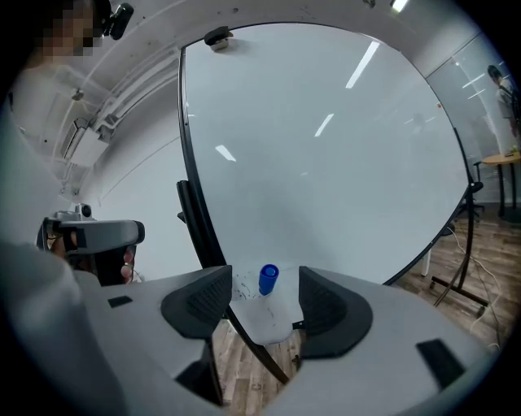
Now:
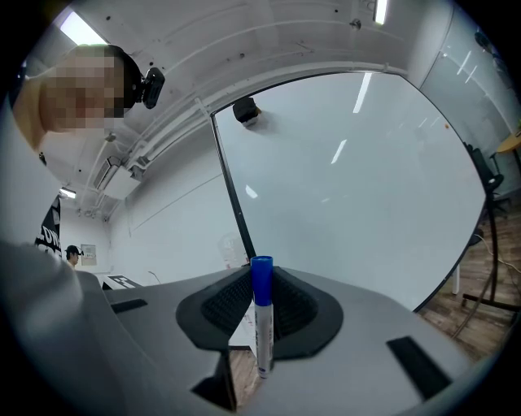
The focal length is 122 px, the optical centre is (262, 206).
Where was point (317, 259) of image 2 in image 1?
[277, 173]
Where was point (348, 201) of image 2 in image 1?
[322, 112]
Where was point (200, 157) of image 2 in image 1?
[173, 111]
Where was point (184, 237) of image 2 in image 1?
[153, 199]
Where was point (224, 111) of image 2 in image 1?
[196, 43]
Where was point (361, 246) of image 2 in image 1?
[339, 165]
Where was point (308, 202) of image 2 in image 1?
[271, 107]
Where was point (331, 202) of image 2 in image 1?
[300, 109]
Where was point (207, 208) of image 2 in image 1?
[177, 166]
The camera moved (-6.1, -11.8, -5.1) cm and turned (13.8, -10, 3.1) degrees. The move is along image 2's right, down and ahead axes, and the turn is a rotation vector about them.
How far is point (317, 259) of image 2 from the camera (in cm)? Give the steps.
Same point in image 1: (277, 173)
Lens distortion: too large to triangulate
Depth by eye ≈ 22.9 cm
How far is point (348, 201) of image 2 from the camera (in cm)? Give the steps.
Same point in image 1: (322, 112)
Lens distortion: too large to triangulate
Depth by eye ≈ 23.7 cm
